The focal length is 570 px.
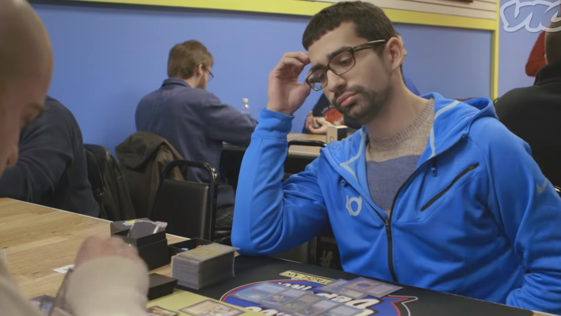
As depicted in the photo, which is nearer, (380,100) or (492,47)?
(380,100)

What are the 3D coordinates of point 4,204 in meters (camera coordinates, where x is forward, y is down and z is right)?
(2.28, 0.18, -1.10)

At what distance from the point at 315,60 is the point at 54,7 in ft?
7.56

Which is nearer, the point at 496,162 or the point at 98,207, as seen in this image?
the point at 496,162

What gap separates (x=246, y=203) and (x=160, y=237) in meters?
0.29

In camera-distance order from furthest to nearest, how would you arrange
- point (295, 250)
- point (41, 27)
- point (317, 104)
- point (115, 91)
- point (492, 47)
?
point (492, 47), point (317, 104), point (115, 91), point (295, 250), point (41, 27)

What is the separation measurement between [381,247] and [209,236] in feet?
3.12

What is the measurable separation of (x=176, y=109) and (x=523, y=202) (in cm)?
239

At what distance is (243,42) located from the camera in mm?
4461

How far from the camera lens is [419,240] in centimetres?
146

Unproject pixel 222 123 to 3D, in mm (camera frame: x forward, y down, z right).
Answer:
(3455, -208, -346)

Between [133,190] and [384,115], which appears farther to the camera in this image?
[133,190]

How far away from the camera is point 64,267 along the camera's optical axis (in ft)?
4.76

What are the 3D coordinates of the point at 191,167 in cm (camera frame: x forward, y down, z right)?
(328, 6, -51)

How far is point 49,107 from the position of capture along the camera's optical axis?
2396 millimetres

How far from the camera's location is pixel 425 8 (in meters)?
6.22

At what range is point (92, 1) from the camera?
348 centimetres

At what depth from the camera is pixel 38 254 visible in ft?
5.21

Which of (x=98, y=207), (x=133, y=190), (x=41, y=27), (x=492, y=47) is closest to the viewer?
(x=41, y=27)

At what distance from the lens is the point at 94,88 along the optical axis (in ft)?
11.7

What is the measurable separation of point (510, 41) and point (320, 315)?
7.63 metres

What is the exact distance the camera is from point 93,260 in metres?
0.67

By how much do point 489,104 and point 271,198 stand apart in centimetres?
64
